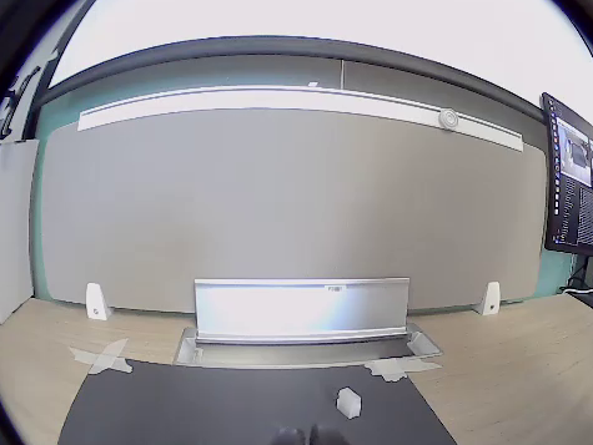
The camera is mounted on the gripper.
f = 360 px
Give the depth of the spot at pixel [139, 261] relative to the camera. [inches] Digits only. 18.5
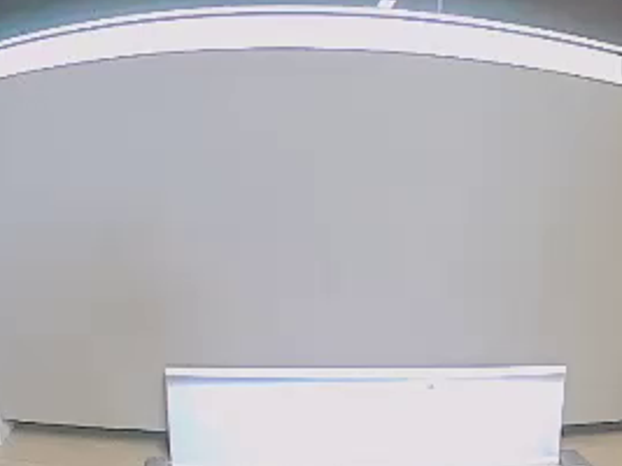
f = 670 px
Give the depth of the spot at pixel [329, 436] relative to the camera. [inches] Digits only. 18.8
